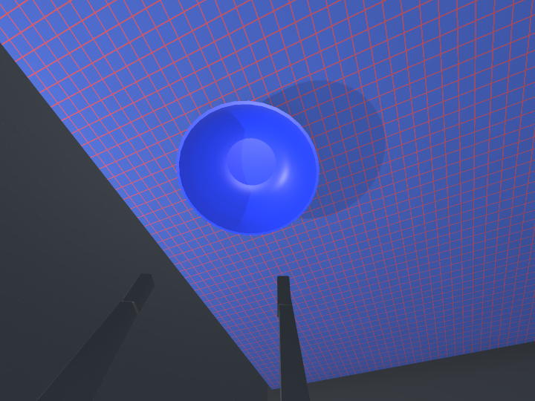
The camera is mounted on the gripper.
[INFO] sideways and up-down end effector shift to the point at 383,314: right: 0.244 m; down: 0.303 m
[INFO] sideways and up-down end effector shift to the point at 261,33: right: 0.018 m; up: 0.134 m
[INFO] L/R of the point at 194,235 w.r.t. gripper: left
